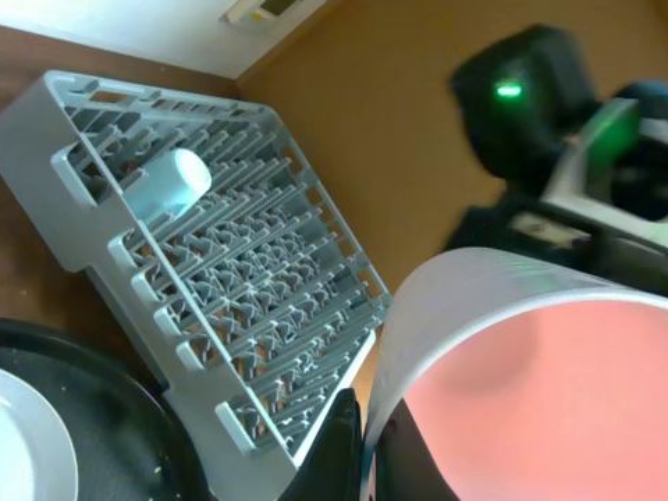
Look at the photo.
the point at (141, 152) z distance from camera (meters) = 0.621
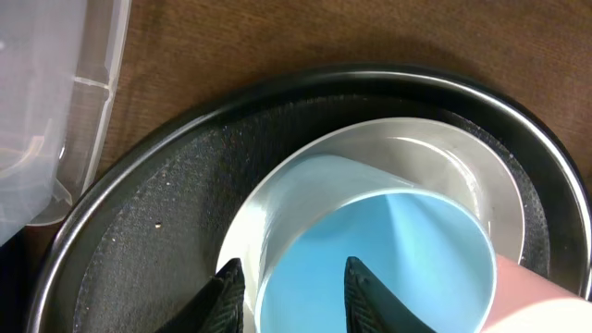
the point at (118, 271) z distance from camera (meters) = 0.166
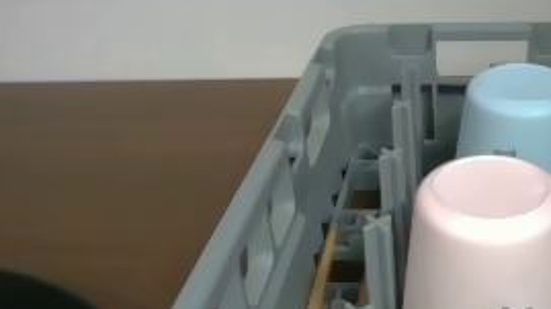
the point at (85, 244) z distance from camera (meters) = 0.453
